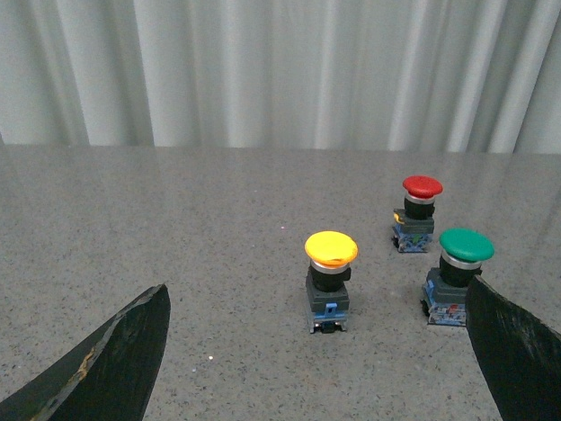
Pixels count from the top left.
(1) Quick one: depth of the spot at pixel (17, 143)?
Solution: Maybe 699 millimeters.
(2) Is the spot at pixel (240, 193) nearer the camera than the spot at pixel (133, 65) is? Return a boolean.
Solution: true
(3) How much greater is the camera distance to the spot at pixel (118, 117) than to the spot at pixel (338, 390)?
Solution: Approximately 440 millimeters.
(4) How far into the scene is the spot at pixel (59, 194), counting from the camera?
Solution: 507 millimeters from the camera.
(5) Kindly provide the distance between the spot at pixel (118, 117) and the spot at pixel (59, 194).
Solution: The distance is about 233 millimeters.
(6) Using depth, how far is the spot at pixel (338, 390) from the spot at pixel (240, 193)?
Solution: Approximately 320 millimeters.
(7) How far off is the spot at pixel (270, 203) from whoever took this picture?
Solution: Roughly 484 millimeters.
